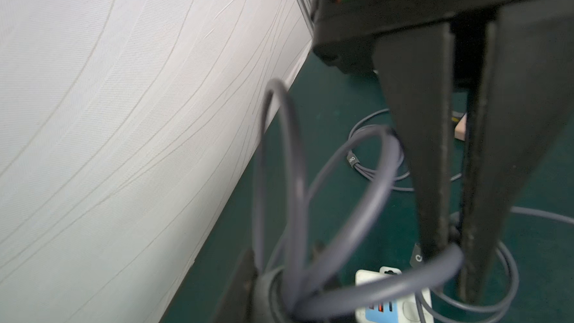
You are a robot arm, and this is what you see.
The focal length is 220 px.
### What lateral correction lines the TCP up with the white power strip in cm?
12.7cm to the right

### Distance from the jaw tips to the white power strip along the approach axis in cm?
6.5cm

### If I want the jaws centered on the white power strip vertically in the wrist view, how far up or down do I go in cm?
18.5cm down

